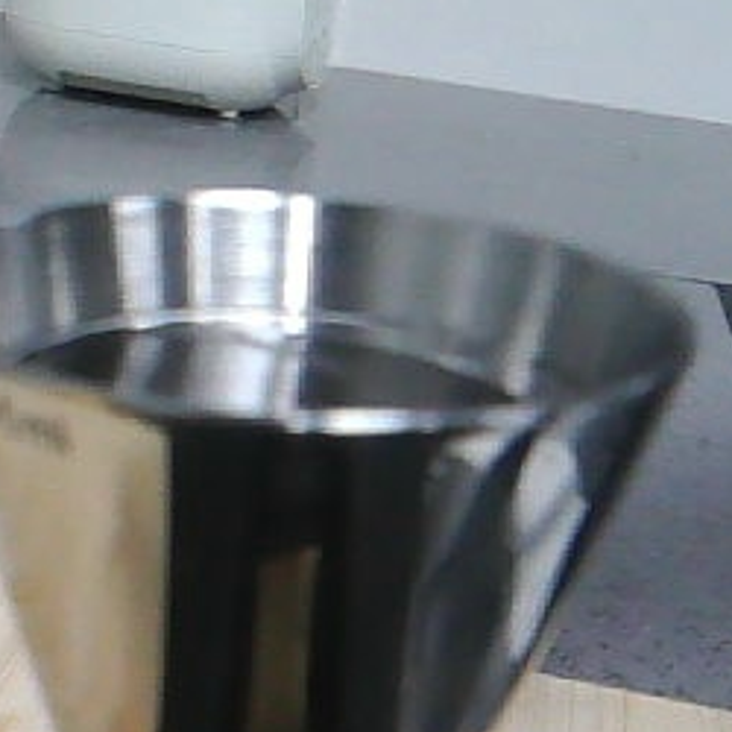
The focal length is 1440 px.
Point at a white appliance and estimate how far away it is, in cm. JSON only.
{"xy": [203, 16], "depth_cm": 89.4}
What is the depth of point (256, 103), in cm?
94.1
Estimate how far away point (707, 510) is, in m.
0.449
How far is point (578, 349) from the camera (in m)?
0.098
